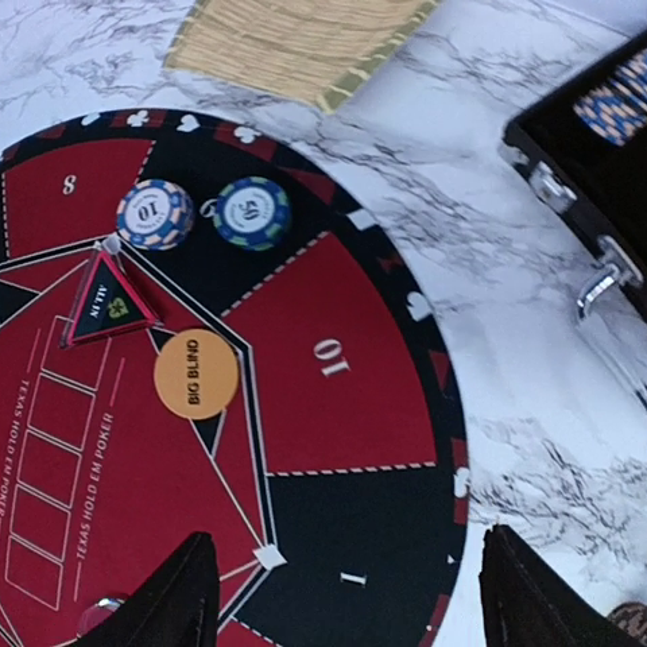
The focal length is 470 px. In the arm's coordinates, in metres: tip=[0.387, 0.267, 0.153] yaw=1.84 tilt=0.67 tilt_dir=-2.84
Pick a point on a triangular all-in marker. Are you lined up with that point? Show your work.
Triangular all-in marker: at (109, 309)
Where the gripper would land if lowered straight down: (355, 480)
Gap right in the image ≈ -0.141 m
Gap up in the image ≈ 0.092 m
Image right, in the arm's axes = (cos(yaw), sin(yaw)) = (cos(1.84), sin(1.84)) = (-0.266, 0.964)
Image up, in the arm's axes = (-sin(yaw), cos(yaw)) = (-0.964, -0.266)
Move = gap right × image right + gap up × image up = -0.141 × (-0.266, 0.964) + 0.092 × (-0.964, -0.266) = (-0.051, -0.160) m
New position = tip + move = (0.387, 0.267) + (-0.051, -0.160) = (0.336, 0.107) m
Distance to move = √((-0.051)² + (-0.160)²) = 0.168 m
Lined up (within 0.02 m)? 0.168 ≥ 0.02, so no
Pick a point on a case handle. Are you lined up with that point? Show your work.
Case handle: at (616, 272)
Where the gripper would land if lowered straight down: (355, 480)
Gap right in the image ≈ 0.145 m
Gap up in the image ≈ 0.103 m
Image right, in the arm's axes = (cos(yaw), sin(yaw)) = (cos(1.84), sin(1.84)) = (-0.266, 0.964)
Image up, in the arm's axes = (-sin(yaw), cos(yaw)) = (-0.964, -0.266)
Move = gap right × image right + gap up × image up = 0.145 × (-0.266, 0.964) + 0.103 × (-0.964, -0.266) = (-0.138, 0.112) m
New position = tip + move = (0.387, 0.267) + (-0.138, 0.112) = (0.249, 0.379) m
Distance to move = √((-0.138)² + 0.112²) = 0.178 m
Lined up (within 0.02 m)? 0.178 ≥ 0.02, so no
